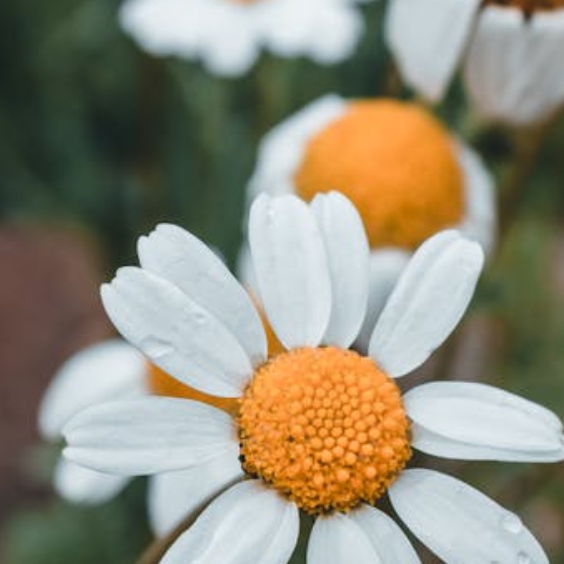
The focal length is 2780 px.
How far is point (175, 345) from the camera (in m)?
0.203
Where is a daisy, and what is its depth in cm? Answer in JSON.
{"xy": [320, 436], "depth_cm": 20.1}
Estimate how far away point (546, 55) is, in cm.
23.6
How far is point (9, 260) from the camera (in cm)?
38.2
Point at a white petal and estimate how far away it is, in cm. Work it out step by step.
Pixel: (426, 301)
Edge pixels: (385, 370), (466, 238)
Apparent size = sqrt((466 - 385)^2 + (370 - 238)^2) = 155 px
True size ≈ 1.1 cm
Distance from the camera = focal length * true size / apparent size = 2780 * 1.1 / 155 = 19.7 cm
